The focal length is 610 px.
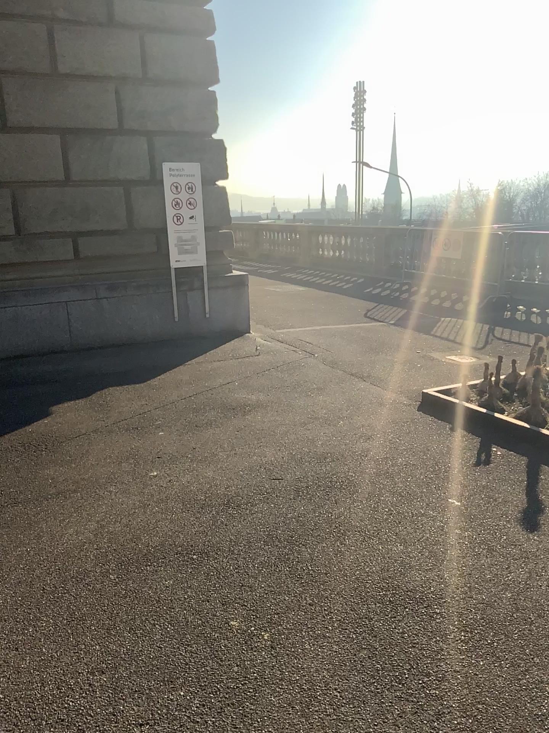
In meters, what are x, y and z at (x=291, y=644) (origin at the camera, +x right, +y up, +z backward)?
(0.06, -1.00, -2.13)

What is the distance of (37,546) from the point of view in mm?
2801

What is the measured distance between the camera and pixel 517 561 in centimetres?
262

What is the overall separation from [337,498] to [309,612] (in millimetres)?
986

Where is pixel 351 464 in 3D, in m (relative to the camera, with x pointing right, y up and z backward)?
(0.48, -0.64, -3.71)

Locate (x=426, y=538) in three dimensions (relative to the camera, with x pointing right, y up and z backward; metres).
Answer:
(0.71, -0.83, -2.82)

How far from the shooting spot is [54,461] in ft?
12.2

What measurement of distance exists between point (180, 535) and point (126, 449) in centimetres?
116

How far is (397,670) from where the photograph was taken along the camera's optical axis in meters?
2.01

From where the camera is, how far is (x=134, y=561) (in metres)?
2.66

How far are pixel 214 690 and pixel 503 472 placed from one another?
7.44 ft

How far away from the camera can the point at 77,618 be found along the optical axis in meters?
2.29

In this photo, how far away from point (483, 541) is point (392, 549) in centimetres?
44

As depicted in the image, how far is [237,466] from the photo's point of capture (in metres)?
3.66

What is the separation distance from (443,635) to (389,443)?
1.95 meters

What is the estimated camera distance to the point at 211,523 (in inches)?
118

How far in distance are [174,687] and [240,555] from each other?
80cm

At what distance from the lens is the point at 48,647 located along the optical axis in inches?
84.2
